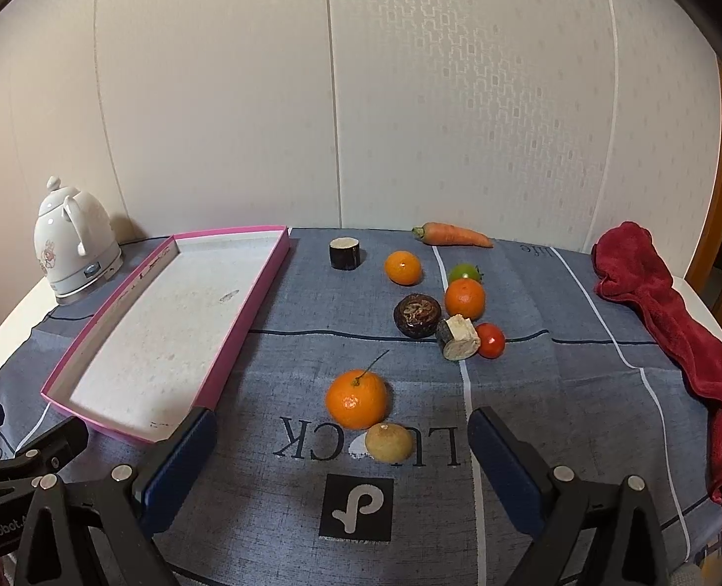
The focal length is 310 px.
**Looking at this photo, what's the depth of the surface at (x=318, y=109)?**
Approximately 0.328 metres

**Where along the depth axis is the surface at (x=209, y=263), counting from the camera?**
Approximately 0.364 metres

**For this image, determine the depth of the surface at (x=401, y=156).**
Approximately 0.359 metres

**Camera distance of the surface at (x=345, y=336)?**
Approximately 0.258 metres

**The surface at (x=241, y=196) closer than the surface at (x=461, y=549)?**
No

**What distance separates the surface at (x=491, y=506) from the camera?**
Approximately 0.139 metres

